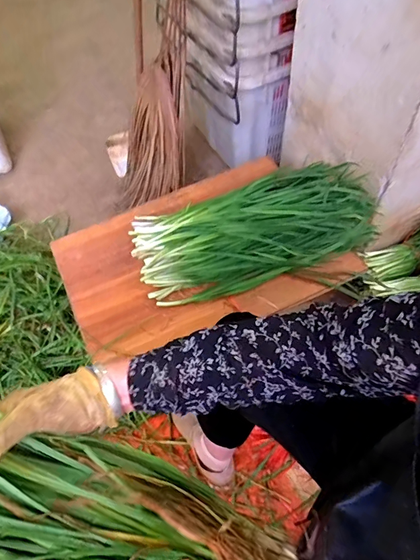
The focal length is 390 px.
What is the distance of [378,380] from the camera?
0.305 meters

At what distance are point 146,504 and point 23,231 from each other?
103.3 centimetres

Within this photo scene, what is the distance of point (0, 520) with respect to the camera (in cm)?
29.2

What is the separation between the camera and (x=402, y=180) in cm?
84.8

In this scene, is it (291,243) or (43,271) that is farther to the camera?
(43,271)

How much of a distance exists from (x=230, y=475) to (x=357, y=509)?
456mm

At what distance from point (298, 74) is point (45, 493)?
935 millimetres

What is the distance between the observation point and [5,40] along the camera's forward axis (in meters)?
1.785

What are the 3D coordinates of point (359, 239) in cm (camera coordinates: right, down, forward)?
(28.8, -7.4, 78.2)

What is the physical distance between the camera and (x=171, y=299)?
0.745 m

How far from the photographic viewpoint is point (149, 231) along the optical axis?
71.9cm

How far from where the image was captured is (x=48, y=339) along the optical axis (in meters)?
0.928

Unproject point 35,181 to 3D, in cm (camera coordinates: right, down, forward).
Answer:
(-58.9, -32.7, 133.1)

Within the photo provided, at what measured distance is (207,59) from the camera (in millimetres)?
1023

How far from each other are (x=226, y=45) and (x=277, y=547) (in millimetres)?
976

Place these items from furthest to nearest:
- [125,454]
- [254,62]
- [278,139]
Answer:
[278,139], [254,62], [125,454]

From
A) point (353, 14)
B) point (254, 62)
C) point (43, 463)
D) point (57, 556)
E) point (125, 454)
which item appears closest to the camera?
point (57, 556)

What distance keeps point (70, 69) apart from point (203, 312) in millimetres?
1380

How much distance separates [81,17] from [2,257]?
129.4 centimetres

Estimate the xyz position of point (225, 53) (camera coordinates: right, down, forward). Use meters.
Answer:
(0.032, -0.516, 0.958)

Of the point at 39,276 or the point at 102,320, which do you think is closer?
the point at 102,320

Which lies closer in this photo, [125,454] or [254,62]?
[125,454]

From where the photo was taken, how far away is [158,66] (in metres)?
0.948
